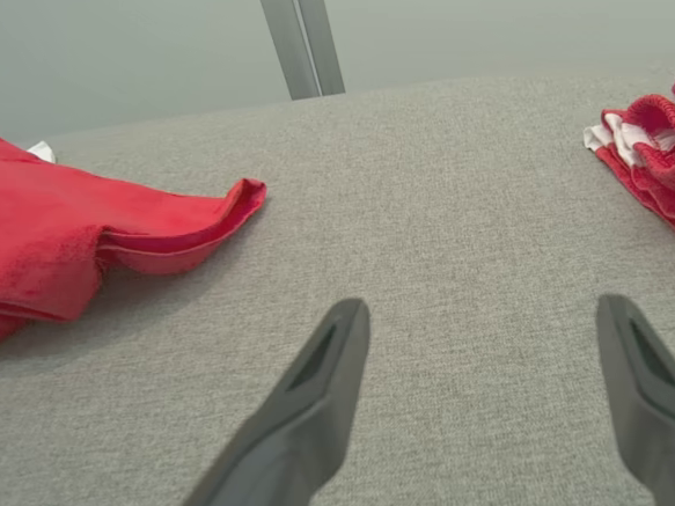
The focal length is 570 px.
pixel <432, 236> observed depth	0.267 meters.
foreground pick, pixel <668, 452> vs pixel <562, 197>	Pixel <668, 452>.
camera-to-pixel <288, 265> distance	0.271 meters.
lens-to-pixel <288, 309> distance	0.248 meters.
